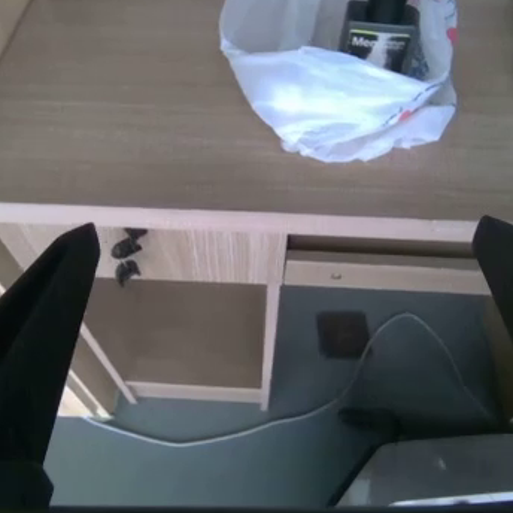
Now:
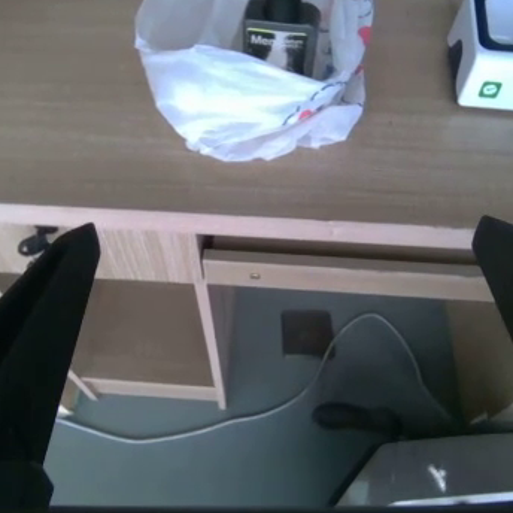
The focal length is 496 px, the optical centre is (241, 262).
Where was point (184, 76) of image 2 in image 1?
[287, 78]
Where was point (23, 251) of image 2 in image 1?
[116, 254]
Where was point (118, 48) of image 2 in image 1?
[195, 49]
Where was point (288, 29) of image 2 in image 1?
[391, 30]
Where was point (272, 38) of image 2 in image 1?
[374, 39]
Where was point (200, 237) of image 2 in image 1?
[289, 238]
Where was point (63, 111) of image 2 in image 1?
[149, 113]
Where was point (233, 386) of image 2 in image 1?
[275, 388]
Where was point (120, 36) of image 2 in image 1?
[196, 37]
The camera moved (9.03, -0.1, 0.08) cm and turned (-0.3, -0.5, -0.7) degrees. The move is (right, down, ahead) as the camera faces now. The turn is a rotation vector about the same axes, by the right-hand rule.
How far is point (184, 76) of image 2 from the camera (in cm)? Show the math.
Same point in image 1: (287, 78)
Lens distortion: small
Without the rotation = (287, 78) rotated by (0.3, 0.5, 0.7) degrees = (294, 75)
Disparity in x = 294 - 184 = 110 px
Pixels from centre = 294 - 241 = 53 px
Depth = (focal length · move right - pixels from centre · move ahead) / disparity = (496 · 9.03 - 53 · 0.08) / 110 = (4478.88 - 4.24) / 110 = 4474.64 / 110 = 40.7 cm
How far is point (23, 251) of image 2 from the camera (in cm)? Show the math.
Same point in image 1: (116, 254)
Lens distortion: small
Without the rotation = (116, 254) rotated by (0.3, 0.5, 0.7) degrees = (121, 250)
Disparity in x = 121 - 23 = 98 px
Pixels from centre = 121 - 241 = -120 px
Depth = (focal length · move right - pixels from centre · move ahead) / disparity = (496 · 9.03 - (-120) · 0.08) / 98 = (4478.88 - (-9.6)) / 98 = 4488.48 / 98 = 45.8 cm
